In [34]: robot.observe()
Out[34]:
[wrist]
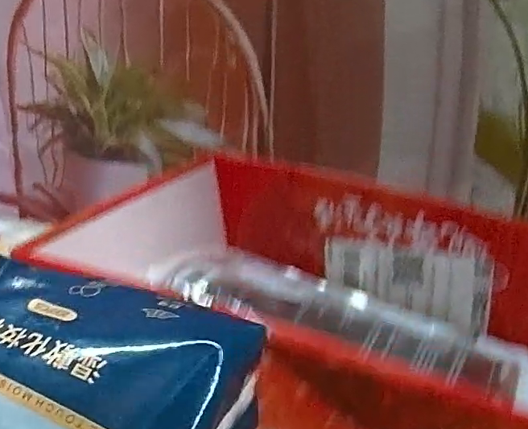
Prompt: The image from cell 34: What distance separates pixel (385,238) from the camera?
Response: About 17.4 inches.

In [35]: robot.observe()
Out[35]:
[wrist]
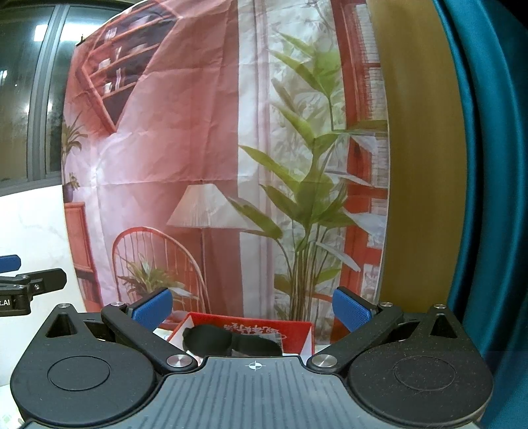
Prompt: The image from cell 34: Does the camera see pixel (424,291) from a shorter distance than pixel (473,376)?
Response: No.

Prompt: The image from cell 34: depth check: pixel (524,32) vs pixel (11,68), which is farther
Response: Pixel (11,68).

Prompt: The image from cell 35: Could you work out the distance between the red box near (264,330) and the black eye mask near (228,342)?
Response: About 3.6 inches.

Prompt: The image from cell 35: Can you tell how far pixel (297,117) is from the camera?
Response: About 22.2 inches.

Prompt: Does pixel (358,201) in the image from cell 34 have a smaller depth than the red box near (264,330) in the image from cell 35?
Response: Yes.

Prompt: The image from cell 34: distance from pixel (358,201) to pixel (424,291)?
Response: About 3.2 inches.

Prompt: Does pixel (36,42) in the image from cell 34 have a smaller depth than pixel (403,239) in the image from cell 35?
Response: No.

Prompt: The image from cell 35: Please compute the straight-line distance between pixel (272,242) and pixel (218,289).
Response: About 8.8 inches.

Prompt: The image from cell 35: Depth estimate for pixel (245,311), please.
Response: About 29.4 inches.

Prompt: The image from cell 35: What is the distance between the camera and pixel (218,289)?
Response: About 28.8 inches.

